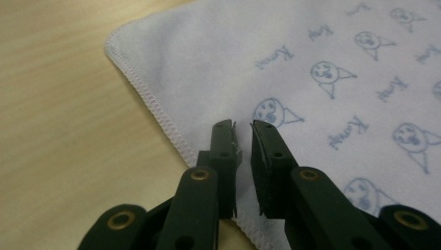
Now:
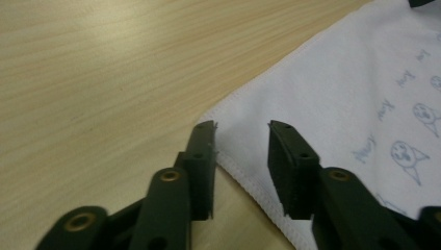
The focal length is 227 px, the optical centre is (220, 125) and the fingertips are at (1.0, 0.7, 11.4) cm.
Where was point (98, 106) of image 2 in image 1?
[83, 117]
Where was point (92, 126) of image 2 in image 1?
[75, 139]
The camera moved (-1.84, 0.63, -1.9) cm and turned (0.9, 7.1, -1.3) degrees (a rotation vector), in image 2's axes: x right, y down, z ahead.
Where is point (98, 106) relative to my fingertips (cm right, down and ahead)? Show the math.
Match in image 1: (83, 117)
Lens distortion: small
Corrected for the turn = (83, 117) rotated by (-0.9, -7.1, 1.3) degrees = (42, 116)
Parallax in x = 42 − 98 = -56 px
Pixels from centre = 42 − 220 = -178 px
Depth = (focal length × move right − pixels from centre × move ahead) ÷ parallax = (227 × (-1.84) − (-178) × (-1.9)) ÷ (-56) = (-417.68 − 338.2) ÷ (-56) = -755.88 ÷ (-56) = 13.5 cm
Right of the camera = (x − centre x) × depth ÷ focal length = (98 − 220) × 13.5 ÷ 227 = -7.3 cm
Down from the camera = (y − centre y) × depth ÷ focal length = (106 − 125) × 13.5 ÷ 227 = -1.1 cm
Offset = (right, down, depth) − fingertips = (-7.3, -1.1, 13.5) − (1.0, 0.7, 11.4) = (-8.3, -1.8, 2.1) cm
Would closing now pinch that exact spot? no
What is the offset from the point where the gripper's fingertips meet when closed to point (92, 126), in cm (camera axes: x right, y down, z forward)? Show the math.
Match in image 1: (75, 139)
Lens distortion: small
Corrected for the turn = (75, 139) rotated by (-0.9, -7.1, 1.3) degrees = (31, 140)
Parallax in x = 31 − 92 = -61 px
Pixels from centre = 31 − 220 = -189 px
Depth = (focal length × move right − pixels from centre × move ahead) ÷ parallax = (227 × (-1.84) − (-189) × (-1.9)) ÷ (-61) = (-417.68 − 359.1) ÷ (-61) = -776.78 ÷ (-61) = 12.7 cm
Right of the camera = (x − centre x) × depth ÷ focal length = (92 − 220) × 12.7 ÷ 227 = -7.2 cm
Down from the camera = (y − centre y) × depth ÷ focal length = (126 − 125) × 12.7 ÷ 227 = 0.1 cm
Offset = (right, down, depth) − fingertips = (-7.2, 0.1, 12.7) − (1.0, 0.7, 11.4) = (-8.2, -0.6, 1.3) cm
Would closing now pinch that exact spot? no
